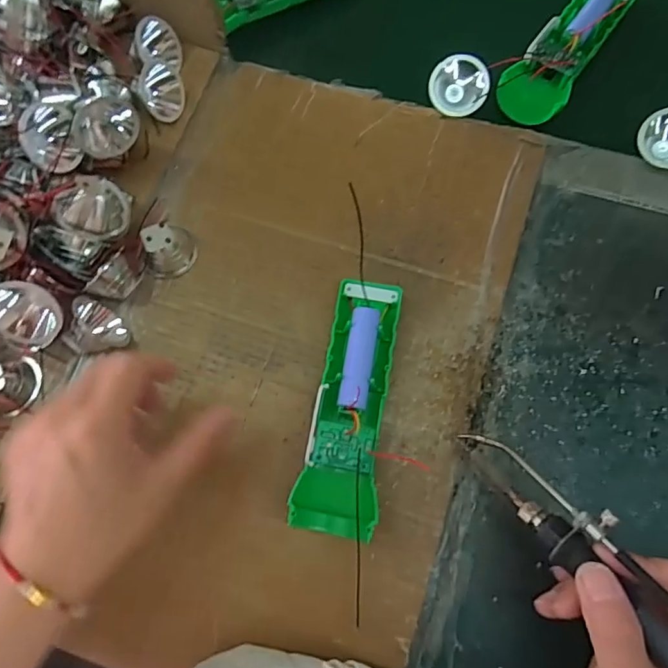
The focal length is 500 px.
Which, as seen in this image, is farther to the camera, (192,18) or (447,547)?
(192,18)

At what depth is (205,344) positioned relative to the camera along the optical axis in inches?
13.71

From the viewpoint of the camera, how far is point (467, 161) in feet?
1.212

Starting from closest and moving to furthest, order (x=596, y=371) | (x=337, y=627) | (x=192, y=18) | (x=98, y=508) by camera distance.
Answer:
(x=98, y=508) → (x=337, y=627) → (x=596, y=371) → (x=192, y=18)

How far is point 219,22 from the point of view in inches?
14.95

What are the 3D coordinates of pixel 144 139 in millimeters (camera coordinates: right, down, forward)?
(-147, -151, 379)

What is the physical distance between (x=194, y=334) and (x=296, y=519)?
0.471ft

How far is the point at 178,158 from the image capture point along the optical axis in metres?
0.379

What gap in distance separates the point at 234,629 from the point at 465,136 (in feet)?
1.202

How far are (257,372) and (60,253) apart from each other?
0.155 meters

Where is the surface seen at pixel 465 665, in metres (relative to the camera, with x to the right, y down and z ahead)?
(0.076, 0.193, 0.300)

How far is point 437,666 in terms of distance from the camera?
299mm

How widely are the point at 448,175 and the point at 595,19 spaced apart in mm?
153

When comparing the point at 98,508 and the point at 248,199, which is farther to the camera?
the point at 248,199

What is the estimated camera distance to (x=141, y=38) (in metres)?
0.364

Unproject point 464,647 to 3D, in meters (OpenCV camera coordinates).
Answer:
(0.077, 0.184, 0.303)

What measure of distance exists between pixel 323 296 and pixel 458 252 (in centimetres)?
10.0

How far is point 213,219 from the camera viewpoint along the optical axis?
37.2 centimetres

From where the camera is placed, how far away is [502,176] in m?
0.365

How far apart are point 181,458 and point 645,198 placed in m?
0.350

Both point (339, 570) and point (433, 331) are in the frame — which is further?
point (433, 331)

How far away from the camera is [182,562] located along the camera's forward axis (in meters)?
0.312

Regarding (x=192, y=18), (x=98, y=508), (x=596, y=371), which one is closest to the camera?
(x=98, y=508)
